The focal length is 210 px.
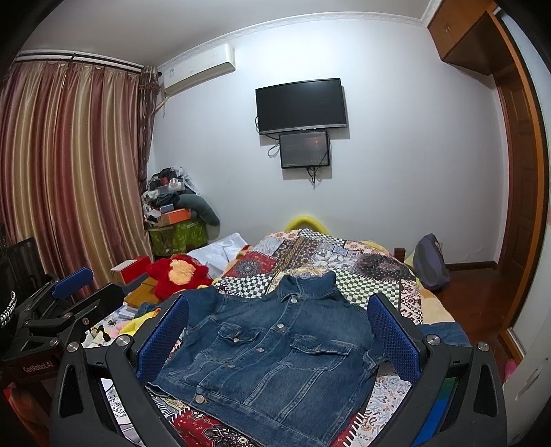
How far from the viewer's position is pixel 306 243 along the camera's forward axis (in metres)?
1.018

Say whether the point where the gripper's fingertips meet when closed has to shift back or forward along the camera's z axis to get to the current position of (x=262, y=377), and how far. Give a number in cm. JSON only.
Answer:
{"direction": "forward", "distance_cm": 16.1}

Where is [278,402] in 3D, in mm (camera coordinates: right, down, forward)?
(1, 254, 239)

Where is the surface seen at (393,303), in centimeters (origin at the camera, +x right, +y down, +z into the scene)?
(34.6, 21.6, 54.1)

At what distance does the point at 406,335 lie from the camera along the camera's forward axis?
0.230 feet

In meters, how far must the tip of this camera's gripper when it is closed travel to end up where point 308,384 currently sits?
0.257

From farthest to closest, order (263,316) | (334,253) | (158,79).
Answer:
(158,79) → (334,253) → (263,316)

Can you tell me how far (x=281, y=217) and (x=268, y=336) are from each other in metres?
1.492

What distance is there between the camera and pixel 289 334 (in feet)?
1.583

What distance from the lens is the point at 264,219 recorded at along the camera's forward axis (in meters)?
1.968

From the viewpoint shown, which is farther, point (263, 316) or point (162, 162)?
point (162, 162)

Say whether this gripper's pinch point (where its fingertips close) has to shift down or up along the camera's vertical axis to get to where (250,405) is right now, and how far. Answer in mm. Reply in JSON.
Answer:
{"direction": "down", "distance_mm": 216}

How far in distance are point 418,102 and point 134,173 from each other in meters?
2.704

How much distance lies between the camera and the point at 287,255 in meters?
0.964

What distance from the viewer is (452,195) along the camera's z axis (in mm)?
1380

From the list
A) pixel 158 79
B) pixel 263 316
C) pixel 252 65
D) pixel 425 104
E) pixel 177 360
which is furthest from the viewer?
pixel 158 79

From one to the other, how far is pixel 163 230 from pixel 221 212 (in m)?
0.617

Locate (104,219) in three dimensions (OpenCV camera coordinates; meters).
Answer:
(-1.539, -0.104, 1.418)

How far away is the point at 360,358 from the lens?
0.352m

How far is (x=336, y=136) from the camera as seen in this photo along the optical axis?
1.566 metres

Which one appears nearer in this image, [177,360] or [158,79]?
[177,360]

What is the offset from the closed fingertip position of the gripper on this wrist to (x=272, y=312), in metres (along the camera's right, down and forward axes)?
(-0.016, 0.197, 0.453)

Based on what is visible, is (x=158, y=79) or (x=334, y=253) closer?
(x=334, y=253)

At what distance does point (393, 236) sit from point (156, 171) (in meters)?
2.599

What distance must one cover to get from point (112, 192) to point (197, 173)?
2.963ft

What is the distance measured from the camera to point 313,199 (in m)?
1.783

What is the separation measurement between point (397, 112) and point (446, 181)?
2.385 ft
